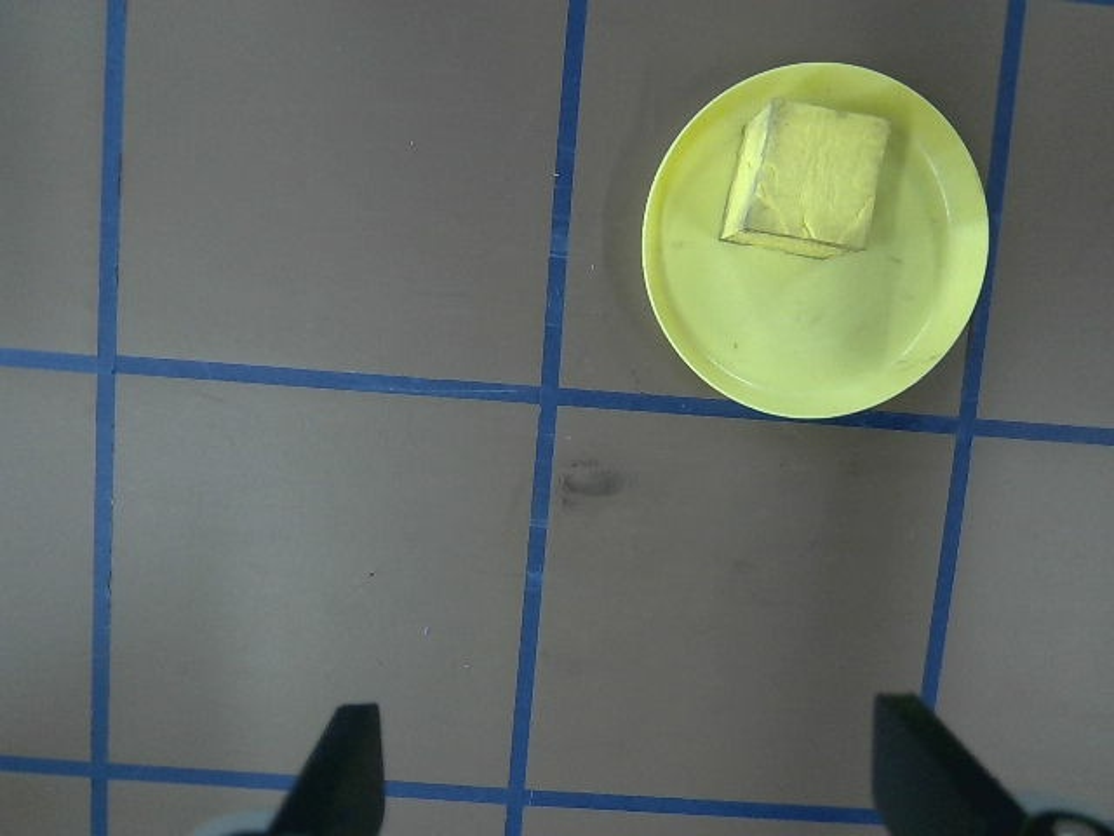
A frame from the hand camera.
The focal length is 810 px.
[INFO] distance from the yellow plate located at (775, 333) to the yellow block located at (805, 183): 3.6 inches.
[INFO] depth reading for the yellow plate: 17.5 inches.
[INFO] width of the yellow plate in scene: 7.2 inches.
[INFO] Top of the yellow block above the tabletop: 2.4 inches.
